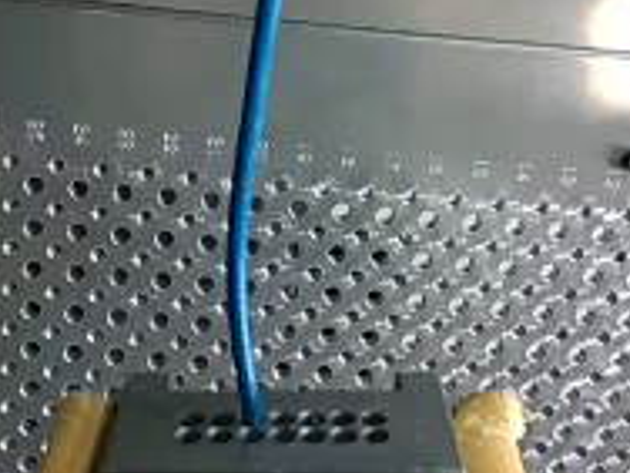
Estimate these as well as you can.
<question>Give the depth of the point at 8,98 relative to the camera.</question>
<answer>It's about 43.9 centimetres away.</answer>
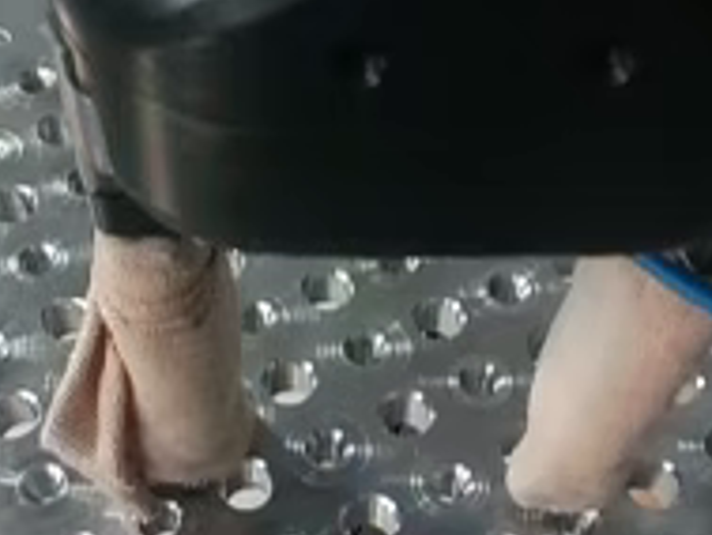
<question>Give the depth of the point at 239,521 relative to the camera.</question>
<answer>It's about 17.3 centimetres away.</answer>
